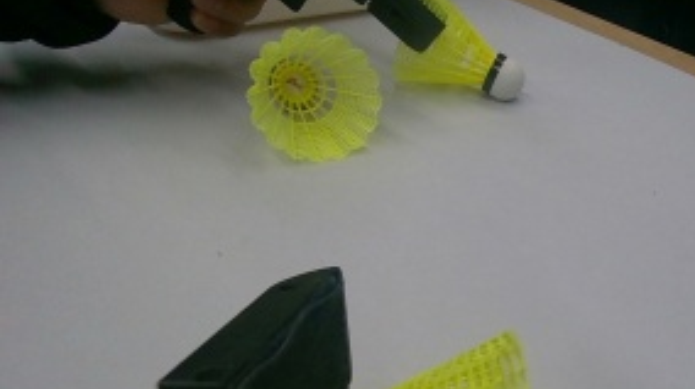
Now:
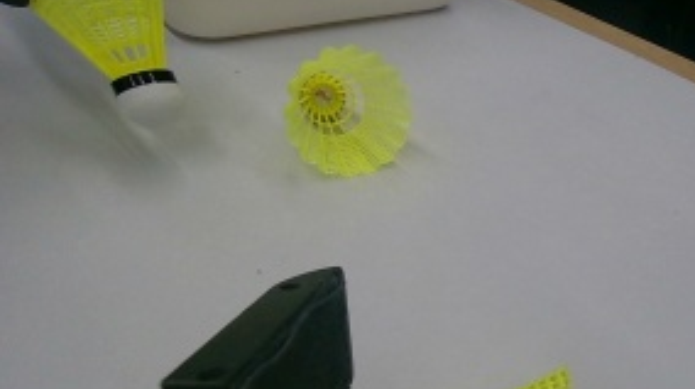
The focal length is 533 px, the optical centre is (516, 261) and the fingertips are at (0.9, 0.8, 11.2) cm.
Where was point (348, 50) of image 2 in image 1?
[313, 31]
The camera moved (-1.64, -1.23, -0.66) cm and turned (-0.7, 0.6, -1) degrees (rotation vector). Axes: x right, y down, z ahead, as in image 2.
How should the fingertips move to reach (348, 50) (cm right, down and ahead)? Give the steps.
Match in image 1: (313, 31)
Lens distortion: small
Corrected for the turn = (313, 31) rotated by (0.7, -0.6, 1) degrees = (310, 19)
Shift in x = 310 - 348 = -38 px
Pixels from centre = 310 - 516 = -206 px
Depth = (focal length * move right - pixels from centre * move ahead) / shift = (533 * (-1.64) - (-206) * (-0.66)) / (-38) = (-874.12 - 135.96) / (-38) = -1010.08 / (-38) = 26.6 cm
Right of the camera = (x - centre x) * depth / focal length = (348 - 516) * 26.6 / 533 = -8.4 cm
Down from the camera = (y - centre y) * depth / focal length = (50 - 261) * 26.6 / 533 = -10.5 cm
From the fingertips = (right, down, depth) - fingertips = (-8.4, -10.5, 26.6) - (0.9, 0.8, 11.2) = (-9.3, -11.3, 15.4) cm
Would closing now pinch that exact spot? no
